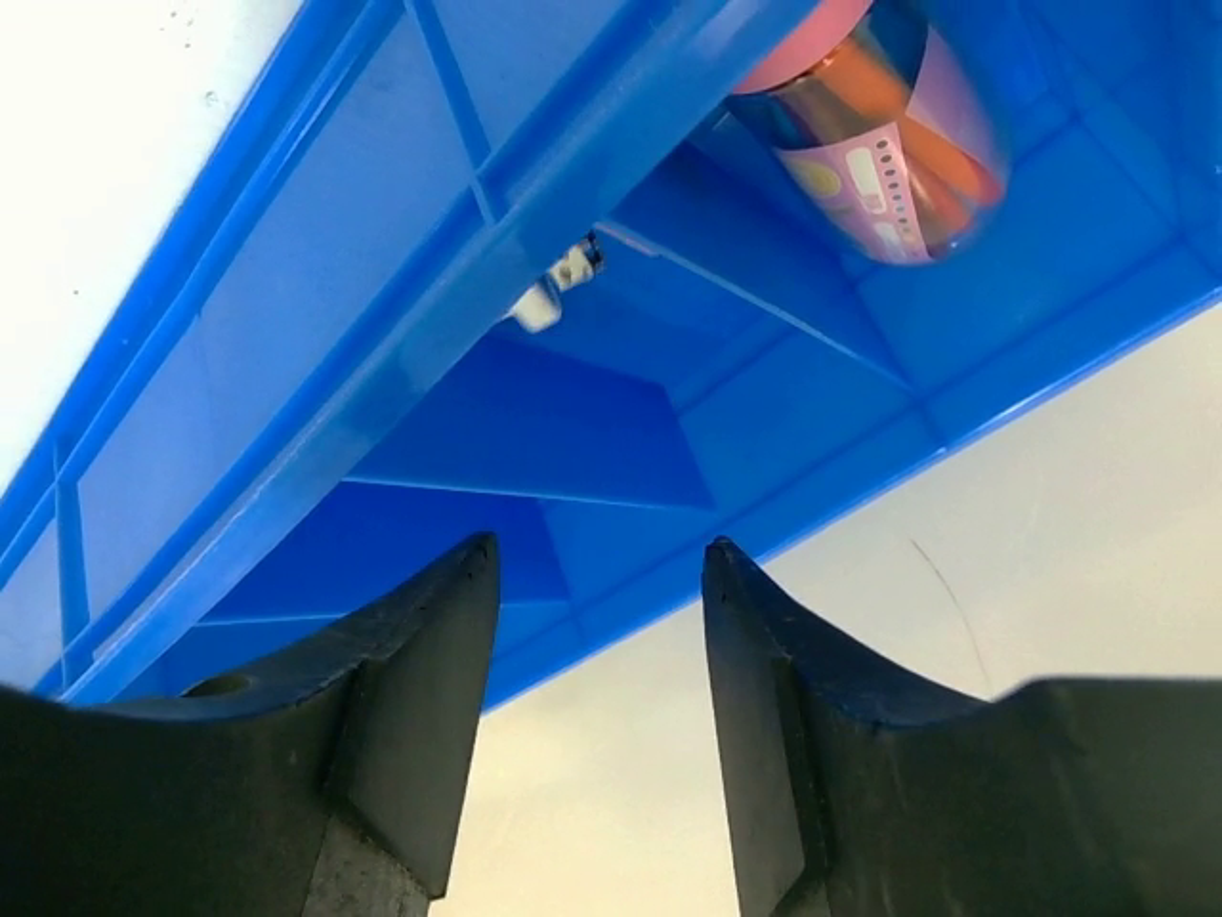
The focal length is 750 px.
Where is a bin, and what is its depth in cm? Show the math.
Position in the image: (480, 440)
Edges: (92, 352), (1123, 352)
Apparent span = 1123 - 92 = 1031 px
True span ≈ 27.3 cm
Distance = focal length · true span / apparent span = 750 · 27.3 / 1031 = 19.9 cm
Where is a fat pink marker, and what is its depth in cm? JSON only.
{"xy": [879, 134], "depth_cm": 15.1}
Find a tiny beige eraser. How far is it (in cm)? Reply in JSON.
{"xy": [541, 306], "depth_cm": 18.6}
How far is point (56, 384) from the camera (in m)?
0.19
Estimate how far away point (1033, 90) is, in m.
0.21
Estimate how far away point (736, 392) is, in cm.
28.1
